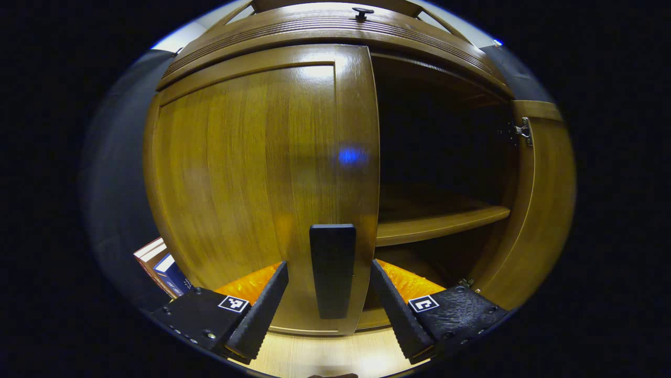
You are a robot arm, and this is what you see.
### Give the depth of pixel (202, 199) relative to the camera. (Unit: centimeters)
~12.6 centimeters.

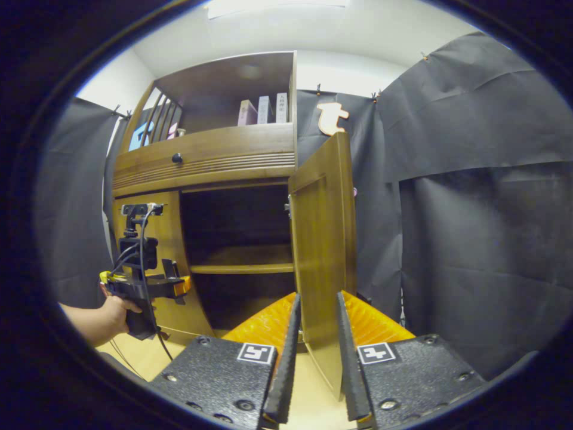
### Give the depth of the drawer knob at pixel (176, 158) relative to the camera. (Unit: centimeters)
~39.0 centimeters.

